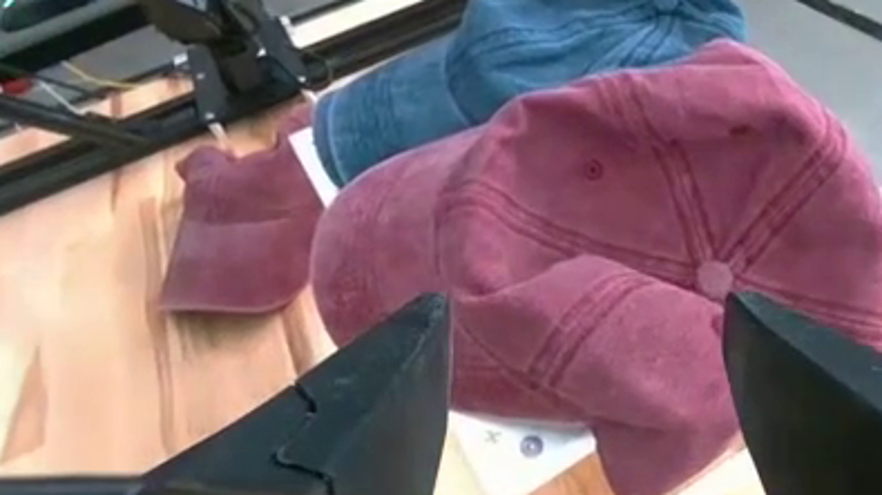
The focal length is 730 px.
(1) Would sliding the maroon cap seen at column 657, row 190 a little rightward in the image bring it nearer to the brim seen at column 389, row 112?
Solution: No
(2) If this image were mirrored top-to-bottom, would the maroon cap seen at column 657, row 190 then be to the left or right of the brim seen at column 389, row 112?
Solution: Right
